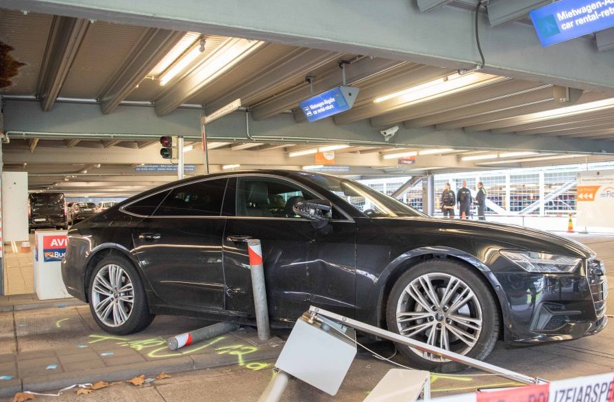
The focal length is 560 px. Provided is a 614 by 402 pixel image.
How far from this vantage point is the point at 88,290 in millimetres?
5721

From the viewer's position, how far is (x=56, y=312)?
6.87 metres

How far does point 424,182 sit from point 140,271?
2613cm

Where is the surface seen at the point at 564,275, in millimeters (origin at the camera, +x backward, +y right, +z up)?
(-3902, 1835, -532)

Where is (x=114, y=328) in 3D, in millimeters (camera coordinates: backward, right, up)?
(-5401, -1835, -1221)

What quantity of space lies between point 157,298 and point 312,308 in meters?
2.19

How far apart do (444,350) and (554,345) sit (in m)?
1.85

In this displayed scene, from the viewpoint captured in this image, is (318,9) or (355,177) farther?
(355,177)

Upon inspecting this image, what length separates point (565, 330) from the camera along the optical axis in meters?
3.88

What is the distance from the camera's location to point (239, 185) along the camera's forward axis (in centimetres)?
516

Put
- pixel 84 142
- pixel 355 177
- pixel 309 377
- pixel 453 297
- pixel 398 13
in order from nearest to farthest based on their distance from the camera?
pixel 309 377 < pixel 453 297 < pixel 398 13 < pixel 84 142 < pixel 355 177

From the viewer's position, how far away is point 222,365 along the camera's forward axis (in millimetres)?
4333

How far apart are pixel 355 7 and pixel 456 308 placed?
3.22m

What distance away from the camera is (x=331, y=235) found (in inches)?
175

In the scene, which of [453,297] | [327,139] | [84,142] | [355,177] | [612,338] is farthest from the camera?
[355,177]

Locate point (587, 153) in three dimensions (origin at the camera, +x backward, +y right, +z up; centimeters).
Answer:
(-1736, 887, 152)

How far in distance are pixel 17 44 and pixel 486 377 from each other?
6.34 m

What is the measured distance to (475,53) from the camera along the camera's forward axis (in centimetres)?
641

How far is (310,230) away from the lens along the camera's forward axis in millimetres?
4565

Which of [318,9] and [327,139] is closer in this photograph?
[318,9]

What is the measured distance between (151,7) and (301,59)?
11.1 ft

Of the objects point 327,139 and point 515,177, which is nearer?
point 327,139

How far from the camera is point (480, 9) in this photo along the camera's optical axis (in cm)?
639
